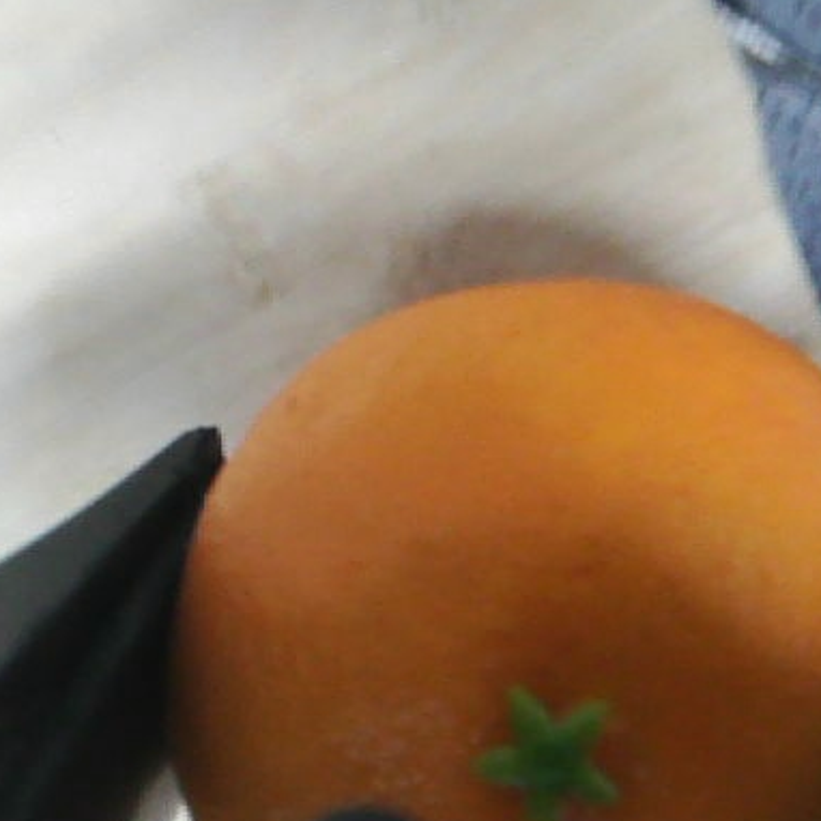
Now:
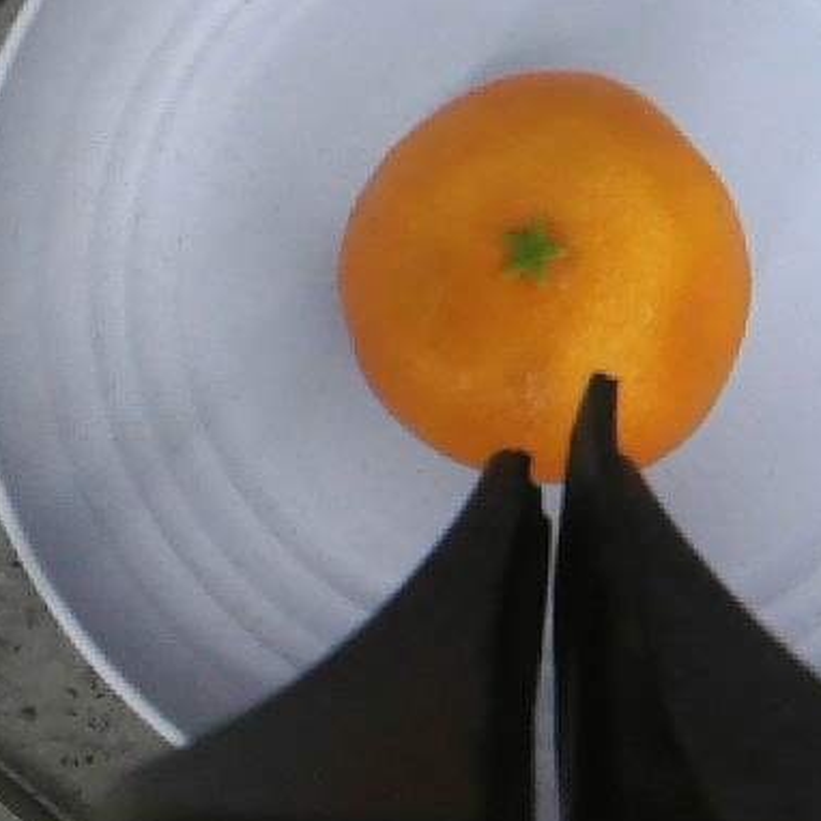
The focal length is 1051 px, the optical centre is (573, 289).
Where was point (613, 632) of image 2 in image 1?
on the gripper
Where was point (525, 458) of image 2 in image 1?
on the gripper
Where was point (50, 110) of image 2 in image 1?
out of view
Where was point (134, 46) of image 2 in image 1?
out of view
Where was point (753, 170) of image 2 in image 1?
out of view
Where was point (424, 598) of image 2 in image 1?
on the gripper
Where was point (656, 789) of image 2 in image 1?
on the gripper
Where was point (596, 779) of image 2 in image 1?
on the gripper
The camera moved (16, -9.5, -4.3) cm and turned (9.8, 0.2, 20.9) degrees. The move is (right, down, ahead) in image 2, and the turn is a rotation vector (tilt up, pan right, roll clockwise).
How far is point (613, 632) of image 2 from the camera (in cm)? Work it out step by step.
In image 1: it moves with the camera, so can't triangulate
Estimated depth ≈ 8.8 cm
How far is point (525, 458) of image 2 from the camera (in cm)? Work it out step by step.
In image 1: it moves with the camera, so can't triangulate
Estimated depth ≈ 12.2 cm
